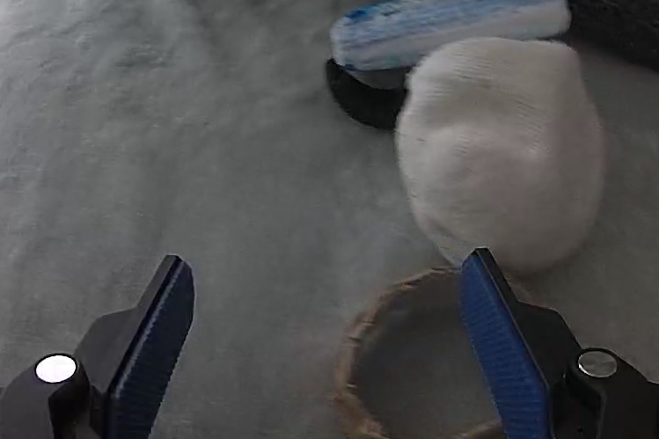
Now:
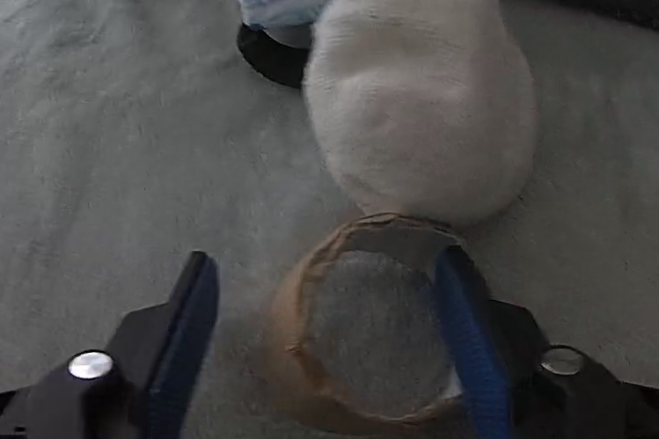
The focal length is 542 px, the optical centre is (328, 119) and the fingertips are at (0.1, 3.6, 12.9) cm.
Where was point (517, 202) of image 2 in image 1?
[582, 249]
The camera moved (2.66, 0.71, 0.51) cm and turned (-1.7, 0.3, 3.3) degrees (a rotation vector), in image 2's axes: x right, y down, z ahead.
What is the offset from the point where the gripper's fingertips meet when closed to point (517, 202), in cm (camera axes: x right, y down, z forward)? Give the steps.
Same point in image 1: (582, 249)
Lens distortion: too large to triangulate
Estimated depth ≈ 13.7 cm
Right of the camera ≈ 5.1 cm
Down from the camera ≈ 2.2 cm
Offset = (right, down, depth) - fingertips = (5.1, 2.2, 13.7) - (0.1, 3.6, 12.9) = (5.0, -1.4, 0.8) cm
Would closing now pinch that exact spot? maybe
